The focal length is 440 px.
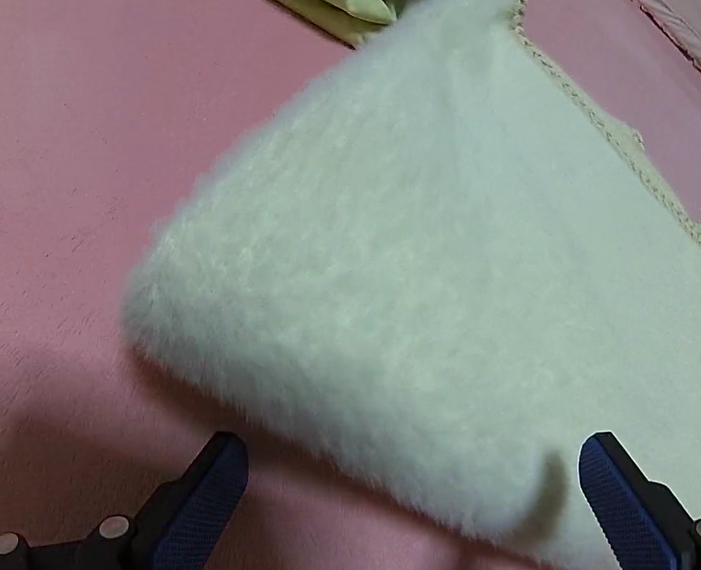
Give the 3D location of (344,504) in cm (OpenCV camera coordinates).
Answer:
(-0.3, 6.5, 12.0)

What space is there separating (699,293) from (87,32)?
15.84 inches

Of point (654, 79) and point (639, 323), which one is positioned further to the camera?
point (654, 79)

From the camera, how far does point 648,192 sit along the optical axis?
0.872 feet

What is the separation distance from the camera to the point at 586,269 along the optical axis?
0.600 ft

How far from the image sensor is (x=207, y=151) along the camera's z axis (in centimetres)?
14.9

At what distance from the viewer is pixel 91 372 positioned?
0.106 m

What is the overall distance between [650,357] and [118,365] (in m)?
0.228

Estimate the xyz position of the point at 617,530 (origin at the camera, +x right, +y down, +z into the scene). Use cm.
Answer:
(5.9, 5.5, 7.4)

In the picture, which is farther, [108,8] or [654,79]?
[654,79]

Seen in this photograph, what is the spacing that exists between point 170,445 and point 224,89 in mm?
134

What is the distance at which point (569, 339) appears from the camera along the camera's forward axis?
0.154 meters

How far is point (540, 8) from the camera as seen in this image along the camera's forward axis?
37.2 cm

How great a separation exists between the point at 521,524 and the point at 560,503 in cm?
1.6

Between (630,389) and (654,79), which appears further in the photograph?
(654,79)

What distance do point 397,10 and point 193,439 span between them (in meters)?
0.226

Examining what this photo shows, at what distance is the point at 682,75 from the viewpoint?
71.6 cm

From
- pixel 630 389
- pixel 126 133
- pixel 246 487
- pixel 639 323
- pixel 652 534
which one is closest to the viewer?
pixel 652 534

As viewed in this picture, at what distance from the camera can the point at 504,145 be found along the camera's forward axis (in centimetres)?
18.7

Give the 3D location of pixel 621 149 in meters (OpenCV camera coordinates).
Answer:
(0.193, -0.104, 0.266)

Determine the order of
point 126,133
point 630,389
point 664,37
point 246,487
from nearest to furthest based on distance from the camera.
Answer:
point 246,487, point 126,133, point 630,389, point 664,37

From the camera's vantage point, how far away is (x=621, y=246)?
0.213m

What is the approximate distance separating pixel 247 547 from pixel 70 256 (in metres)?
0.099
